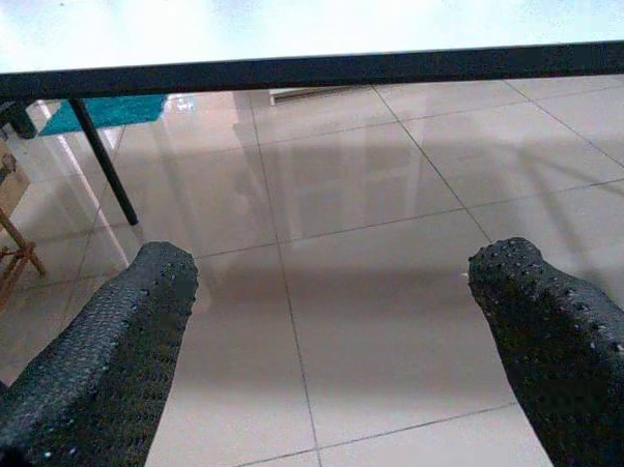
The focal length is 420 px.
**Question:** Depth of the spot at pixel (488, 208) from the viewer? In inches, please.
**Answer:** About 43.7in.

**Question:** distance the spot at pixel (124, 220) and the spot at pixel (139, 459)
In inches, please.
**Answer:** About 47.9in.

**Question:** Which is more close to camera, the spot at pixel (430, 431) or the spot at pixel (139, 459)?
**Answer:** The spot at pixel (139, 459).

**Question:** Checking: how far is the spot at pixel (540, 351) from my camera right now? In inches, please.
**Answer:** About 3.0in.

